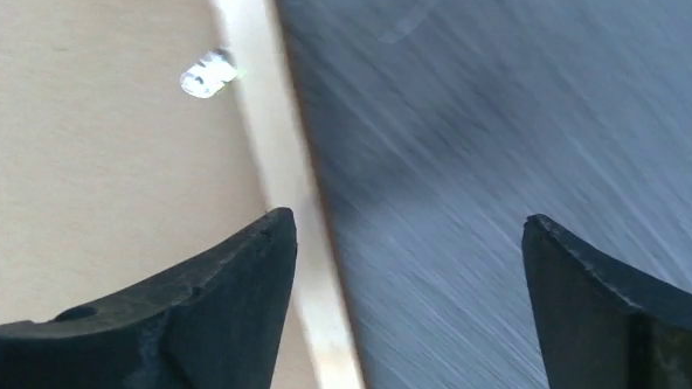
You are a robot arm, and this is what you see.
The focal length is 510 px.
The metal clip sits 6 inches from the camera.
